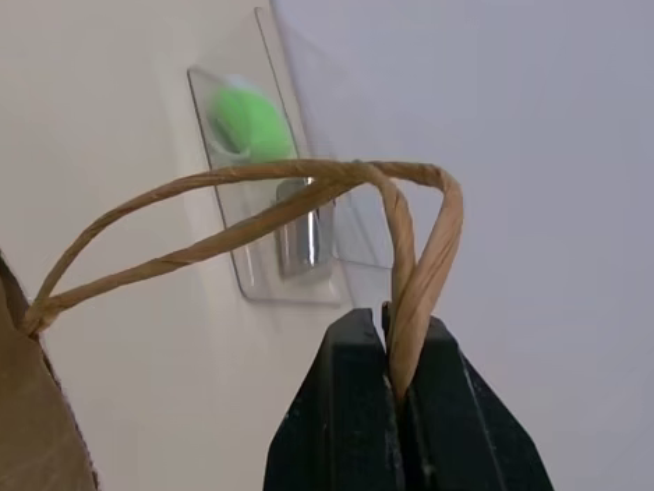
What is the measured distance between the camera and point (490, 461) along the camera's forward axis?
0.060 meters

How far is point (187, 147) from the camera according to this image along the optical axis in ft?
1.586

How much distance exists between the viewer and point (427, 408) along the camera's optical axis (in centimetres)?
6.4

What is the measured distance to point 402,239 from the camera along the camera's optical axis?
3.13 inches

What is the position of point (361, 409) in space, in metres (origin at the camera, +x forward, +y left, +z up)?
(0.064, -0.004, -0.019)

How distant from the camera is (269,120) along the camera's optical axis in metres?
0.522

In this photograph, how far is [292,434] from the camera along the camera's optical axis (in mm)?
66

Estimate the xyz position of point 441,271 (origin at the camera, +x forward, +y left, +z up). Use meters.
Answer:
(0.075, -0.016, -0.004)

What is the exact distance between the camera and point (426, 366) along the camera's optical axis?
70mm

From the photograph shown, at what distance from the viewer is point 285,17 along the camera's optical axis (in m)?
0.737

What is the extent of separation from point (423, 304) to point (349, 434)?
0.067 ft

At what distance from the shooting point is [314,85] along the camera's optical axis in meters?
0.689

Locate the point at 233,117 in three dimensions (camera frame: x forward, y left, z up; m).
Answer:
(0.510, 0.086, 0.117)

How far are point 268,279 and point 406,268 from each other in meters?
0.442
